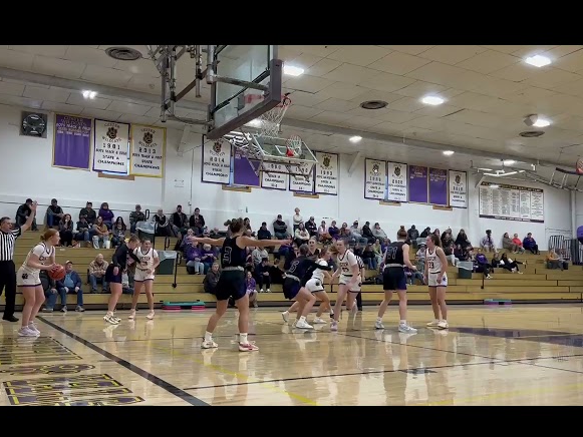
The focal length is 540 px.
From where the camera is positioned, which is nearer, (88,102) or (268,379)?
(268,379)

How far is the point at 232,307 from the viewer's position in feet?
53.9

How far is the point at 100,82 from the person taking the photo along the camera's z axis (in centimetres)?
1567

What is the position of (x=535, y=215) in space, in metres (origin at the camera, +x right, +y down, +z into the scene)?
(13.75, -0.14, 30.12)

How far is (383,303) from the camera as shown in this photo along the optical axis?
9.83m

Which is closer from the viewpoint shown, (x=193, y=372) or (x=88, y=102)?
(x=193, y=372)

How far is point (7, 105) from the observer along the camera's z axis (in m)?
18.0

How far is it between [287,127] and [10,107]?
9.45m

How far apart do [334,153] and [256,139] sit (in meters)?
9.42

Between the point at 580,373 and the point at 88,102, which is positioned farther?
the point at 88,102

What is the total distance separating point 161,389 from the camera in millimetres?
4475

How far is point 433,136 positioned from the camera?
21.4 meters

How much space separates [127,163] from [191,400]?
1694 centimetres

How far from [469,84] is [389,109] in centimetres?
318

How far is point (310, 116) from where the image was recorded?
750 inches

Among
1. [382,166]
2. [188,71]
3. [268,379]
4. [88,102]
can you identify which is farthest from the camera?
[382,166]

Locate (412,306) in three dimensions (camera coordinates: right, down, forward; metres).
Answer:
(4.18, 3.02, 18.36)

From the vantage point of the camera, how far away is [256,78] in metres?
8.68

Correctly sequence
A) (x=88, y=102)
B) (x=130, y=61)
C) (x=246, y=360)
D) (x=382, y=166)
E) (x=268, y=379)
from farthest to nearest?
(x=382, y=166) → (x=88, y=102) → (x=130, y=61) → (x=246, y=360) → (x=268, y=379)

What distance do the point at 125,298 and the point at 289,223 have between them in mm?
9276

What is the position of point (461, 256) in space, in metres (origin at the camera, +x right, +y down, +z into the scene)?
(7.72, 1.71, 24.31)

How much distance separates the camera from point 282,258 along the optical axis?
19595 millimetres

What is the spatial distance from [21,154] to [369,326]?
544 inches
